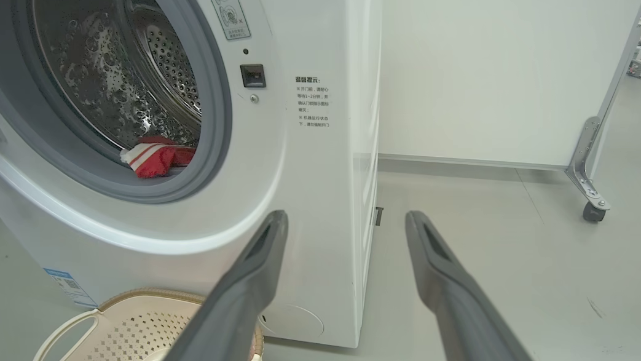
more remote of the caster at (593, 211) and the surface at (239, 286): caster at (593, 211)
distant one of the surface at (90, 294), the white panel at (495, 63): white panel at (495, 63)
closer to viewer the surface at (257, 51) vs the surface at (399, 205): surface at (257, 51)
